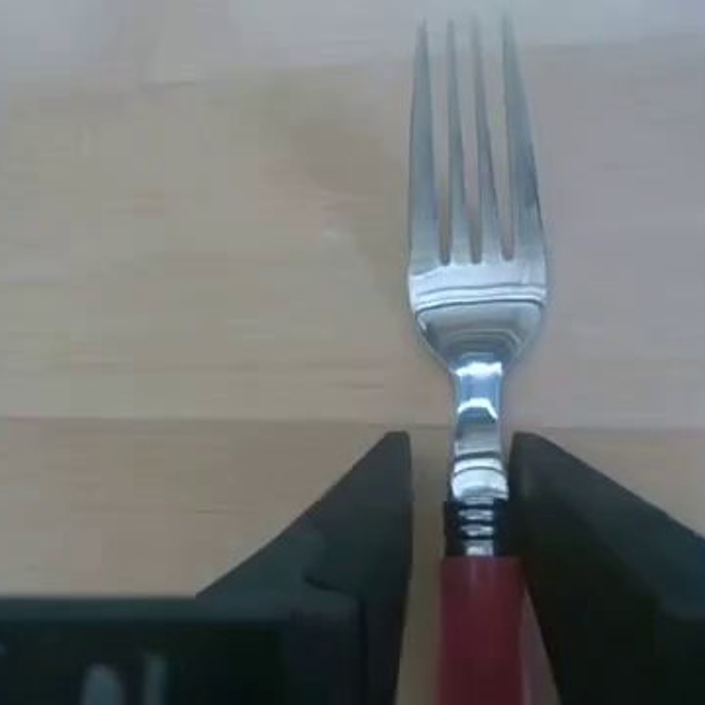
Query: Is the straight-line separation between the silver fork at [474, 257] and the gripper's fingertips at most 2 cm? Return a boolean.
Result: False
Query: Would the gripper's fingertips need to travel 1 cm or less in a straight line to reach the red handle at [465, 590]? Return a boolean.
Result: False
